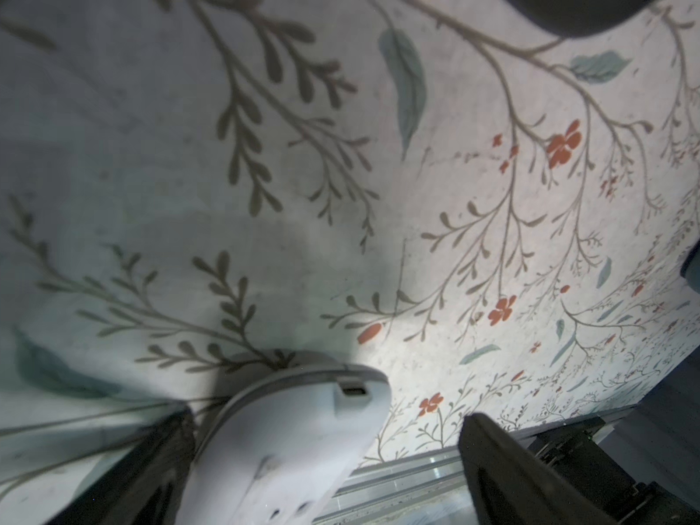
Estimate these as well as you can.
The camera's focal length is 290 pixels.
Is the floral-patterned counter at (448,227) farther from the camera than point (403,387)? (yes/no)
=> no
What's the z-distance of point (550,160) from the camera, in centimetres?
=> 10.9 centimetres
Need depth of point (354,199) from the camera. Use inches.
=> 3.1 inches
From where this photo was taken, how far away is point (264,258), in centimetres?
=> 7.5 centimetres
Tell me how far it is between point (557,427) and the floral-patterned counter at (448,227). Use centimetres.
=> 38.9 centimetres
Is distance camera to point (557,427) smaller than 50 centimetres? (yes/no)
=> yes
